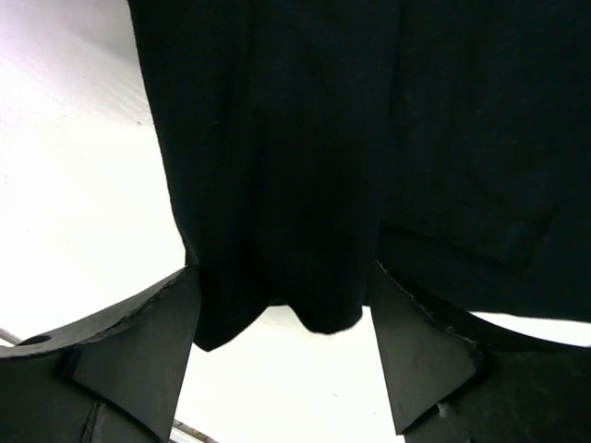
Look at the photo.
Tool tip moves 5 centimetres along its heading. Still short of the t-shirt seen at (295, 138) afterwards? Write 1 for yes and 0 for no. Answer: 1
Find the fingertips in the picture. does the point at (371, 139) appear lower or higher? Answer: higher
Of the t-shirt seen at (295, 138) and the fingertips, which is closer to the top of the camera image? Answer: the t-shirt seen at (295, 138)
